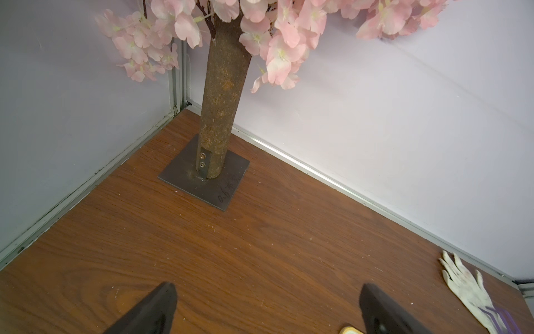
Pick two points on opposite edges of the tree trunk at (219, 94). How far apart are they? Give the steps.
Physical span ≈ 5.1 cm
Edges: (203, 92), (240, 97)
Span in pixels = √((240 - 203)² + (97 - 92)²) = 37 px
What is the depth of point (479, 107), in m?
0.338
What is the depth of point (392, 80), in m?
0.353
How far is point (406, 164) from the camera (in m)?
0.453
